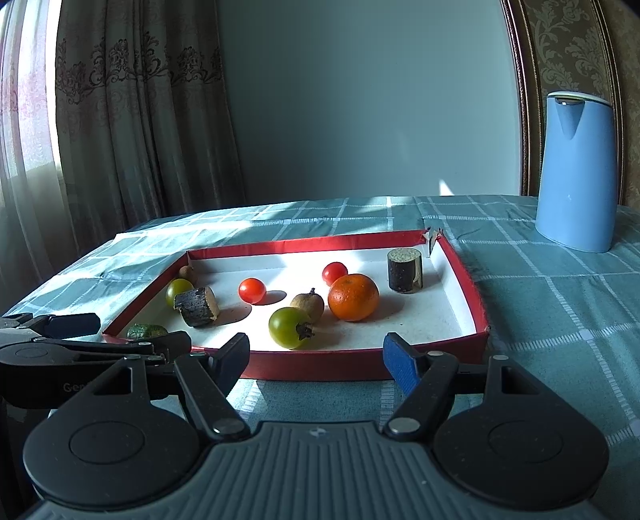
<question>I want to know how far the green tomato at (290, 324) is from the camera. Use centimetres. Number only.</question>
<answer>22</answer>
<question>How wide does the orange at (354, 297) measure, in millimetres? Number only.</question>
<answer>44</answer>
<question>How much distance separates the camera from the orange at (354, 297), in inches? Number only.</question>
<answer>10</answer>
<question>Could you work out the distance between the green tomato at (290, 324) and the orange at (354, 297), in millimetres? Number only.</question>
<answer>58</answer>
